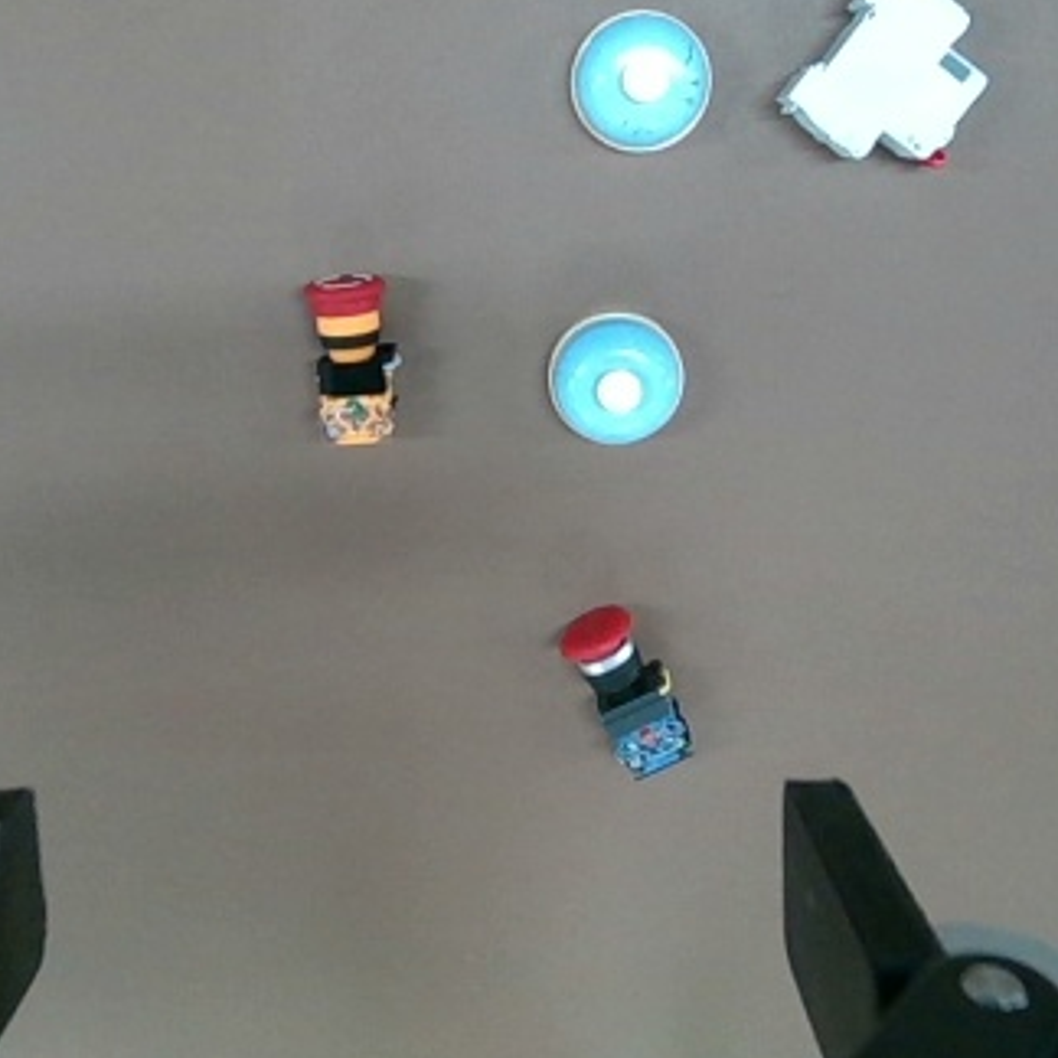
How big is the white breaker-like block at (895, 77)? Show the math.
True size ≈ 8.0 cm
Edge pixels: (839, 151), (954, 1)
Size in the image = sqrt((954 - 839)^2 + (151 - 1)^2) = 189 px
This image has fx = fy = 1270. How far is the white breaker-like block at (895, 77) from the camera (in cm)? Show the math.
Distance from the camera = focal length * true size / size in the image = 1270 * 8.0 / 189 = 53.8 cm
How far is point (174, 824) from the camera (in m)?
0.663
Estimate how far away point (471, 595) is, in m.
0.635
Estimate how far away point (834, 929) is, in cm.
12.5
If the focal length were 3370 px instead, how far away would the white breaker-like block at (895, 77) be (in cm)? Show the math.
Distance from the camera = focal length * true size / size in the image = 3370 * 8.0 / 189 = 142.6 cm
